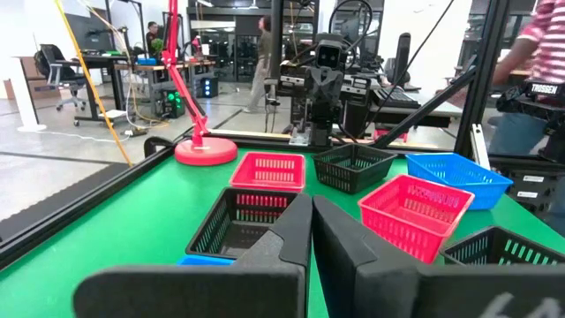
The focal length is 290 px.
Of point (139,116) and point (463,190), the shallower in depth is point (463,190).
The depth of point (66,98) is 450.6 cm.
Point (488,26) sits 62.4 cm from the camera.
Looking through the camera, point (382,192) is about 43.6 cm away.
Looking through the camera, point (328,83) is about 52.9 cm away.
Relative to the camera, point (87,118) sits at a depth of 384.1 cm.
